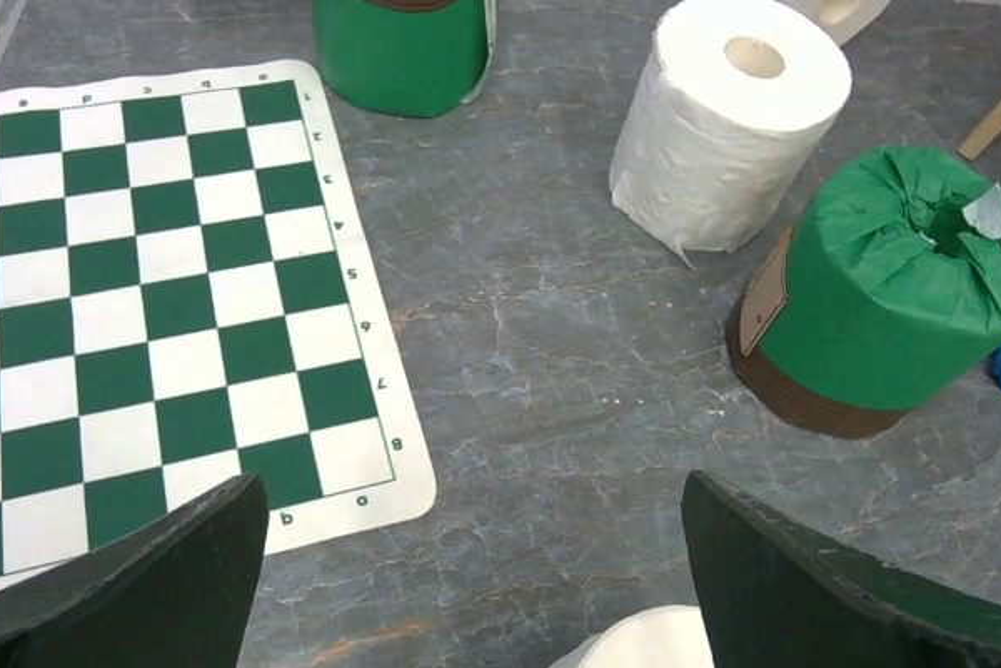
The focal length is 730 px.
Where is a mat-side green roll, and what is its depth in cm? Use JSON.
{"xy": [401, 49], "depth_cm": 43.5}
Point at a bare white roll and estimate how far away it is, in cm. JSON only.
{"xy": [744, 79], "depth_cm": 38.8}
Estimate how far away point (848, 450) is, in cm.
41.0
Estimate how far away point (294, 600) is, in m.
0.340
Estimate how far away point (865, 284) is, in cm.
31.7
